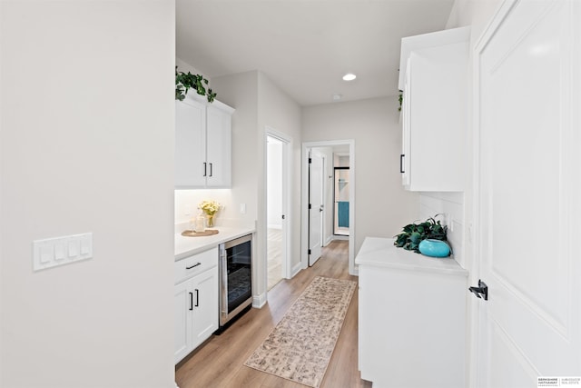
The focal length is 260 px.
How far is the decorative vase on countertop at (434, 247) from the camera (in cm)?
181.3
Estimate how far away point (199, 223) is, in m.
2.730
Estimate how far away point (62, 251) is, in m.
1.082
